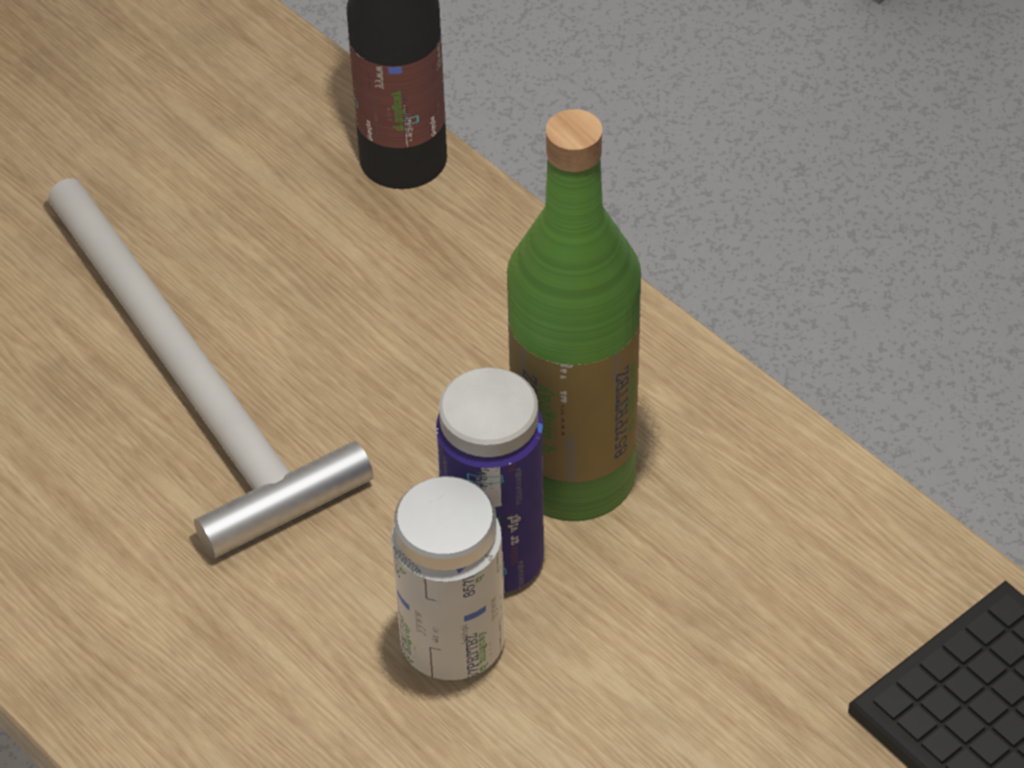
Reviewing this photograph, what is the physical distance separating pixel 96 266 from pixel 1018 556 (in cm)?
105.9

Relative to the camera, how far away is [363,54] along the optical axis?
174.6 cm

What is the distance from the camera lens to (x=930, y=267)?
2724 millimetres

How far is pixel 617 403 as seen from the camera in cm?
158.3

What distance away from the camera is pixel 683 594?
1.622m

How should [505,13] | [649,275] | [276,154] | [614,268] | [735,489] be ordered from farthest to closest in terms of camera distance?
1. [505,13]
2. [649,275]
3. [276,154]
4. [735,489]
5. [614,268]

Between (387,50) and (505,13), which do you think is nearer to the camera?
(387,50)

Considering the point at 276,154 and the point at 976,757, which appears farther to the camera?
the point at 276,154

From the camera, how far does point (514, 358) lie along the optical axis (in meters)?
1.571

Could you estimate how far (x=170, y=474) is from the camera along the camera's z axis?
168.5cm

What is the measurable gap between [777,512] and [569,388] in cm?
18.1

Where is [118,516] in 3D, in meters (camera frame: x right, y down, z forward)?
(-0.241, 0.081, 1.666)

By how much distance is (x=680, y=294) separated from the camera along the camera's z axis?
8.882 feet

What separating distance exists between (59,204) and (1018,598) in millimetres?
677

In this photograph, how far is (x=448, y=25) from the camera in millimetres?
2956

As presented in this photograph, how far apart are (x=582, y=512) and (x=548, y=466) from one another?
0.154ft

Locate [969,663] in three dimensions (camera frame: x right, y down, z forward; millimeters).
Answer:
(264, 161, 1571)
